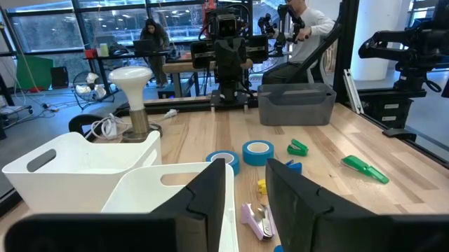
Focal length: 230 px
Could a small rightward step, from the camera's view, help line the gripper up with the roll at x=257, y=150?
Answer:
Yes
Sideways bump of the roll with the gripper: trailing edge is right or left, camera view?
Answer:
Left
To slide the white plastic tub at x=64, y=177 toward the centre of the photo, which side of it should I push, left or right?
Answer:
Left
